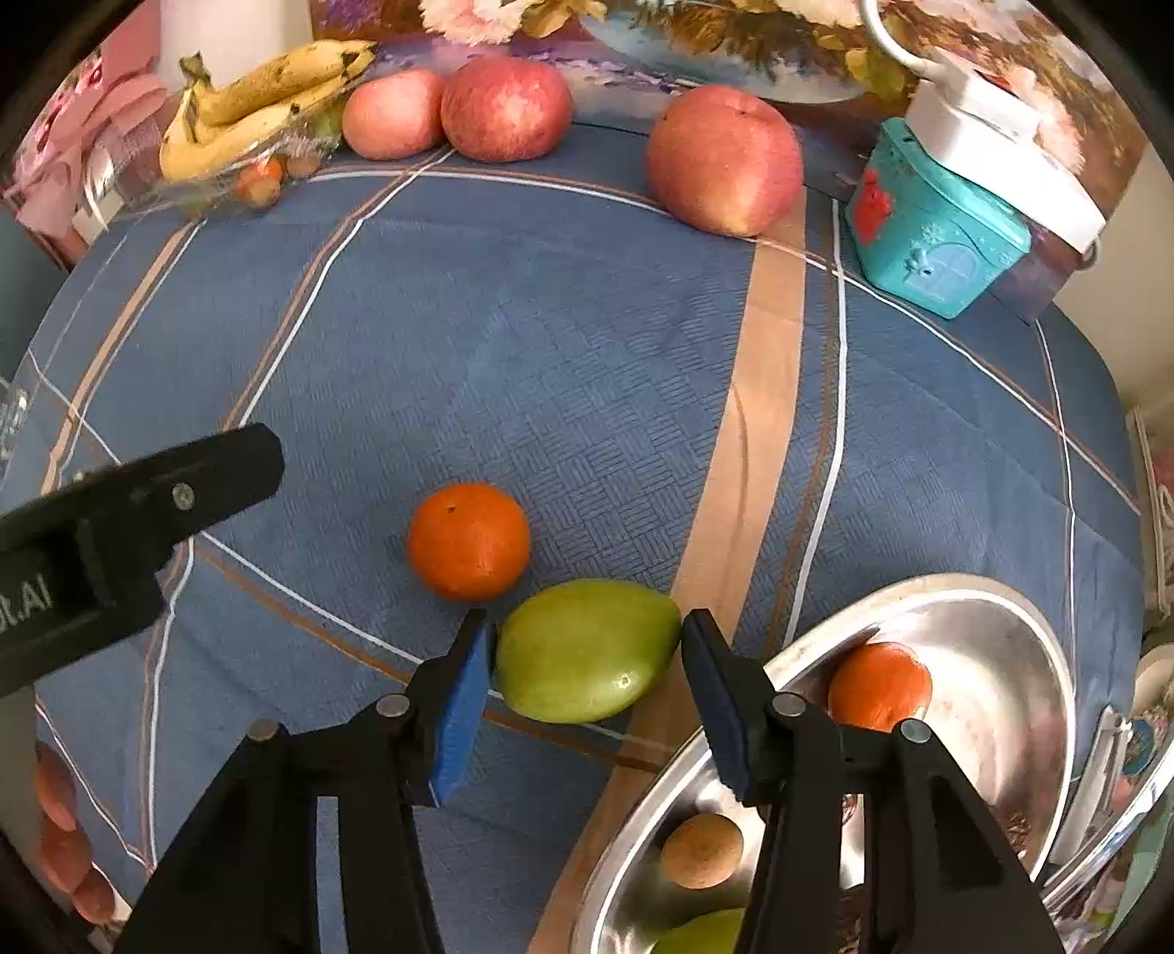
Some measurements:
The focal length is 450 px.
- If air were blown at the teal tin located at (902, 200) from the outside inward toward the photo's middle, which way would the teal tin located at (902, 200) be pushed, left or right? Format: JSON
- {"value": "left"}
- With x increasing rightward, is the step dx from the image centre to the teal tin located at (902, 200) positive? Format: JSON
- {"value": "yes"}
